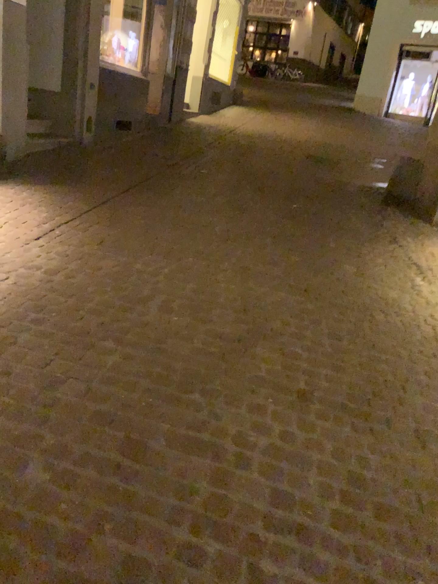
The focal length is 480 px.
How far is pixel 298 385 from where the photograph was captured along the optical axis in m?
2.29

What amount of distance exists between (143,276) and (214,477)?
1634mm

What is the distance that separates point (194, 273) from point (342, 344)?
107cm

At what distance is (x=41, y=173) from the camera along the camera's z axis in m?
4.85

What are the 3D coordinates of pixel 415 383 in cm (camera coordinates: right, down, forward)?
(103, 51, 253)

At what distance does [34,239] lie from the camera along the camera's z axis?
337 centimetres

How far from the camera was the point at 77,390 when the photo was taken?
195cm

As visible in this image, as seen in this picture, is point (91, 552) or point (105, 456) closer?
point (91, 552)

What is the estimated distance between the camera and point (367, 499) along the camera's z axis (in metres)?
1.73

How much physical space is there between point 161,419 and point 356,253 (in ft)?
9.28

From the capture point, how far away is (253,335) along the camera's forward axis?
262 centimetres

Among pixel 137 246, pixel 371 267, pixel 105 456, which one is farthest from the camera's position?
pixel 371 267

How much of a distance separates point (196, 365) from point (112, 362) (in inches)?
15.3

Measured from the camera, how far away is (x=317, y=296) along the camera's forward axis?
3.23m

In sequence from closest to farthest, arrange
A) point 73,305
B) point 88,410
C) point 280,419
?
point 88,410, point 280,419, point 73,305

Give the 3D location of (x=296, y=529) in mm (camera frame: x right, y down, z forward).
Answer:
(250, 778, 1548)

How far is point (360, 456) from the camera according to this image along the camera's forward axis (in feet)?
6.34

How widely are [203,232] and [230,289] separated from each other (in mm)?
1054

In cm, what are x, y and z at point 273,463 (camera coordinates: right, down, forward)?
(20, 65, 179)

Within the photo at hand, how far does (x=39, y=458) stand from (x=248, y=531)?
0.72 metres

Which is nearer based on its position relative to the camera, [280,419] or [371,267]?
[280,419]

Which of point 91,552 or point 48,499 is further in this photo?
point 48,499

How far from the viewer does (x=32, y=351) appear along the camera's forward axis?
2156mm
